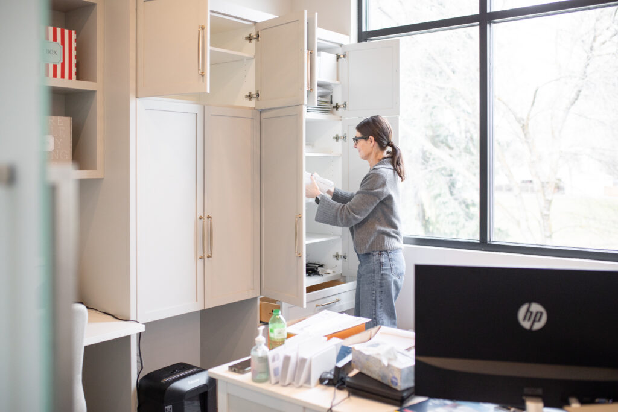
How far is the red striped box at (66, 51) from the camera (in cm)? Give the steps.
Opposite edges: (61, 27), (61, 79)
True size ≈ 25.4 cm
Size in pixels = 79 − 27 = 52 px
Focal length ≈ 530 px
Distance = focal length × true size ÷ size in pixels = 530 × 25.4 ÷ 52 = 258.9 cm
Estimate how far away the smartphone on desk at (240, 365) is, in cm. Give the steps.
Opposite edges: (228, 369), (251, 359)
True size ≈ 8.8 cm
Size in pixels = √((251 − 228)² + (369 − 359)²) = 25 px
Distance = focal length × true size ÷ size in pixels = 530 × 8.8 ÷ 25 = 186.6 cm
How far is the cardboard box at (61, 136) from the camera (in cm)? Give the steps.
Opposite edges: (59, 116), (59, 162)
True size ≈ 23.0 cm
Size in pixels = 162 − 116 = 46 px
Distance = focal length × true size ÷ size in pixels = 530 × 23.0 ÷ 46 = 265.0 cm
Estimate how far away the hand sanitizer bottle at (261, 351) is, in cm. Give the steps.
Opposite edges: (259, 326), (261, 383)
True size ≈ 18.6 cm
Size in pixels = √((261 − 259)² + (383 − 326)²) = 57 px
Distance = focal length × true size ÷ size in pixels = 530 × 18.6 ÷ 57 = 172.9 cm
